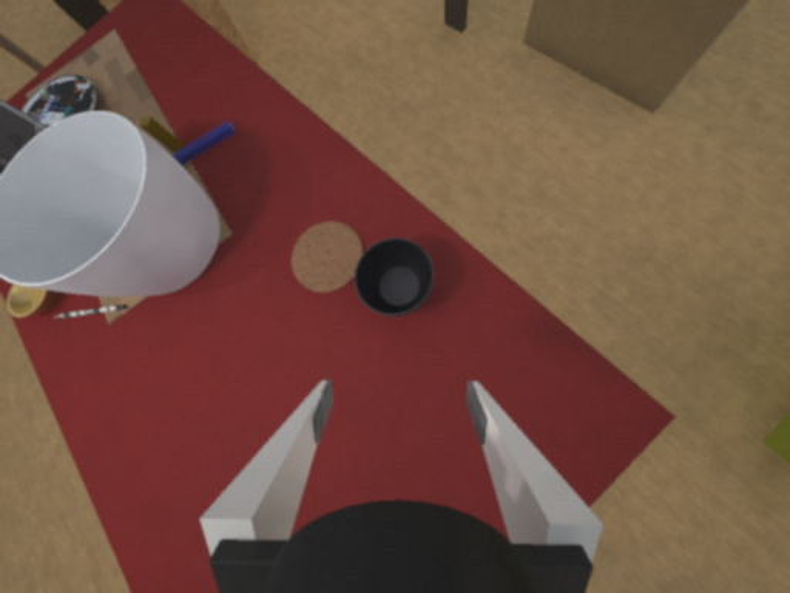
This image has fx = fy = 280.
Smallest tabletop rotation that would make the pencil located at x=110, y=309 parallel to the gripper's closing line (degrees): 6
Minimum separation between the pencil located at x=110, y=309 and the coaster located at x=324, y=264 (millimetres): 275
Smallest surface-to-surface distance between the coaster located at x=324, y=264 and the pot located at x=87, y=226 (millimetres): 124
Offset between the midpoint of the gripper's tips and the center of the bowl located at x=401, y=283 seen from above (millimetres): 117
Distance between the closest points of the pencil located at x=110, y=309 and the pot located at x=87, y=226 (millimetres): 24
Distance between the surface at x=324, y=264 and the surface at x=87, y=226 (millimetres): 376
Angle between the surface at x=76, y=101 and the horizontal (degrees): 0
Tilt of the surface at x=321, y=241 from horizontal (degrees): 0
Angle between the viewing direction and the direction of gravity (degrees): 16
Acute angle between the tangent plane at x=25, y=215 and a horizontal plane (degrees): 87
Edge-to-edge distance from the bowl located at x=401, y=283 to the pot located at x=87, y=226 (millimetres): 230
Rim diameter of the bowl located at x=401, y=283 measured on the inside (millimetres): 90
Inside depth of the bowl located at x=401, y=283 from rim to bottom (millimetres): 46
